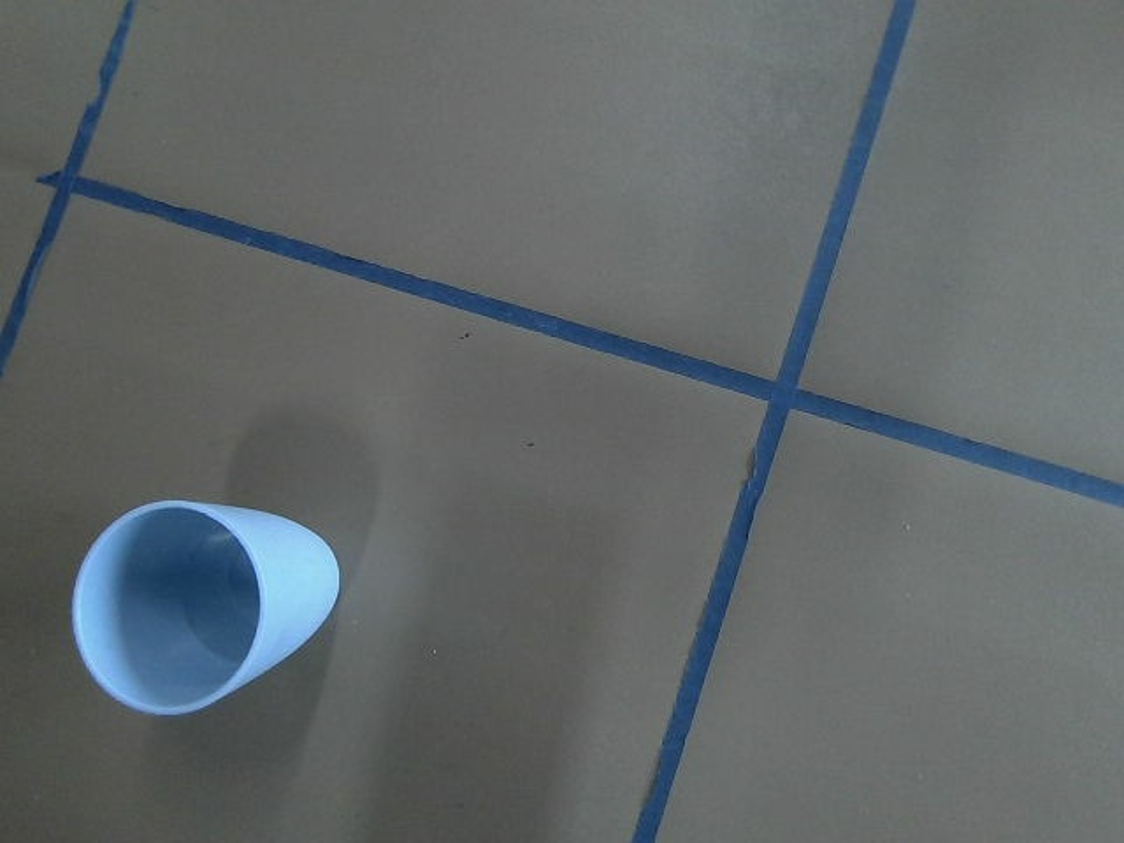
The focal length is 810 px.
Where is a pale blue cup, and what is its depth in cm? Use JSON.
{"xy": [185, 606], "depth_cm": 36.8}
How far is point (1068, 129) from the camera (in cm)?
39.0
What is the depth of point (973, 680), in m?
0.37
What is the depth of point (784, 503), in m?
0.39
